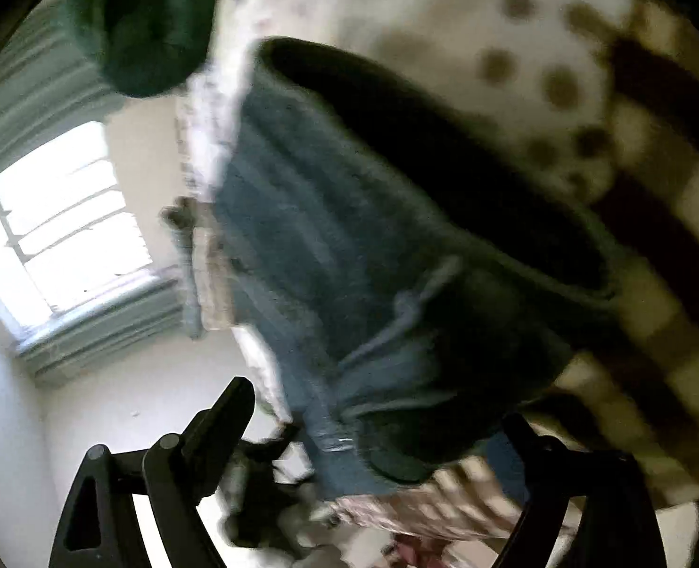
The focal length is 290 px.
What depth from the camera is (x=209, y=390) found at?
223.6 centimetres

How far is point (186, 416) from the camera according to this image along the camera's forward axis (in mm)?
1978

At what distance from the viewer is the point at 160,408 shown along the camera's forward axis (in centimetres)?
194.4

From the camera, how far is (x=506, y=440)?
71mm

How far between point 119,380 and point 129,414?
14.97 inches

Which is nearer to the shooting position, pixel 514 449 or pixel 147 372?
pixel 514 449

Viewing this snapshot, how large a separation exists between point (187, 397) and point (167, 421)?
310 mm

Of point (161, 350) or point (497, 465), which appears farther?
point (161, 350)

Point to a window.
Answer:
[62, 235]

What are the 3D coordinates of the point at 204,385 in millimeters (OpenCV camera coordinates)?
(-1336, 900, 2259)

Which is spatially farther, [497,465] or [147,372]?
[147,372]

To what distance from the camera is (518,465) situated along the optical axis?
2.47 inches

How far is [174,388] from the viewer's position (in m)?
2.149

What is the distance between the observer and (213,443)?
7.2 centimetres

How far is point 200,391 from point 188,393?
114 millimetres

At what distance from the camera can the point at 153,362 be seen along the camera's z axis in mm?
1882

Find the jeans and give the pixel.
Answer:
[359,264]

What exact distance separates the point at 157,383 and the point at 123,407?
476 millimetres

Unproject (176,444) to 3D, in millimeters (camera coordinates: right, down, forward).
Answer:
(-50, 44, 61)
